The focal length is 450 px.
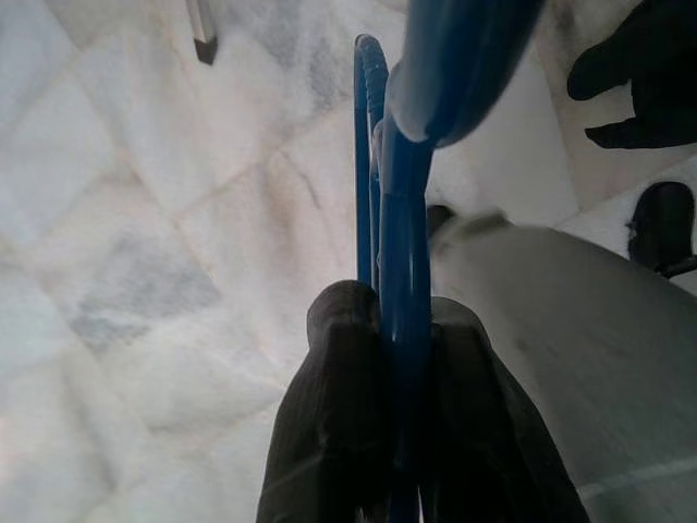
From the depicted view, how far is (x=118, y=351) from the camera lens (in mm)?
716

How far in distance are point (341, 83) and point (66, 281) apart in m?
0.539

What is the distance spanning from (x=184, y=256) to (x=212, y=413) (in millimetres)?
259

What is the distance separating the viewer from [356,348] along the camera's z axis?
2.74 inches

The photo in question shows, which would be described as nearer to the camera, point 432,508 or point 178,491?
point 432,508

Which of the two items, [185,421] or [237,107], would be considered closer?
[237,107]

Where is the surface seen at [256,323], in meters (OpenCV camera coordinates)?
(-0.146, 0.092, 0.676)

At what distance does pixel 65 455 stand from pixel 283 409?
91.7cm

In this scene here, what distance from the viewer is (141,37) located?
61.9 cm

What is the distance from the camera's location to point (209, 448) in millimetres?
723

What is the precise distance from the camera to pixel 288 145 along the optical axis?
2.035ft

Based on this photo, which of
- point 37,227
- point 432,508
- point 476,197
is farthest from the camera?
point 37,227

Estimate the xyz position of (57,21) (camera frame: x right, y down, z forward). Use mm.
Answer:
(-427, -352, 632)

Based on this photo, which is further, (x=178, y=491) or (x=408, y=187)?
(x=178, y=491)

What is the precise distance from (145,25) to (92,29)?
0.274 ft

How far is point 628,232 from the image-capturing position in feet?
1.915

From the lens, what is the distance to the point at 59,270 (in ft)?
2.322

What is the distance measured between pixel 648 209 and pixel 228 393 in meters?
0.663

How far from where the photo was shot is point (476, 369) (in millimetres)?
66

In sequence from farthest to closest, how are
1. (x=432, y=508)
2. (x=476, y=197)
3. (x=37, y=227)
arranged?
(x=37, y=227) → (x=476, y=197) → (x=432, y=508)

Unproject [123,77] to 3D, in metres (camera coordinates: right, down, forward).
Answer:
(-0.332, -0.270, 0.633)

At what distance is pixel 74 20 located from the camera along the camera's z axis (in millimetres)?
628

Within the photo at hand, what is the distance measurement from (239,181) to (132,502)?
1.970ft
